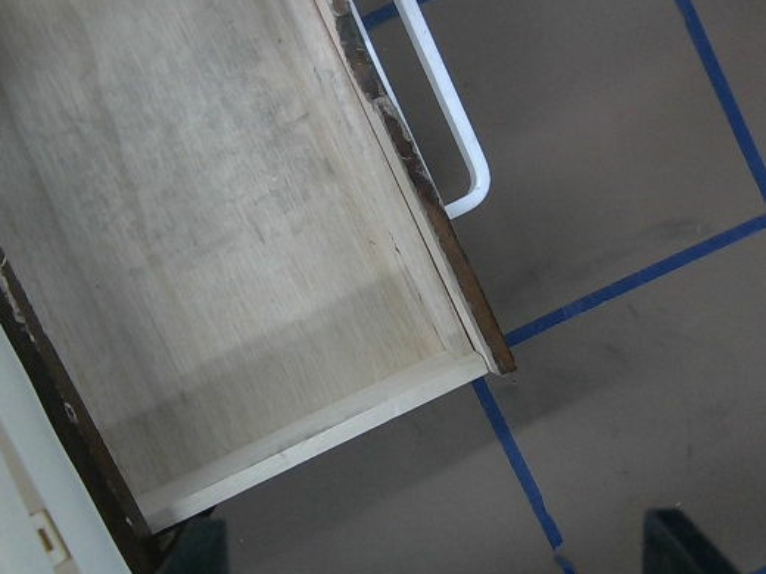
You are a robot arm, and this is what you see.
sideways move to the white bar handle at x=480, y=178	Right 3.6 centimetres.
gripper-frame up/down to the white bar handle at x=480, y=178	Up 8.9 centimetres.
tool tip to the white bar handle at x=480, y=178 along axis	19.1 centimetres.
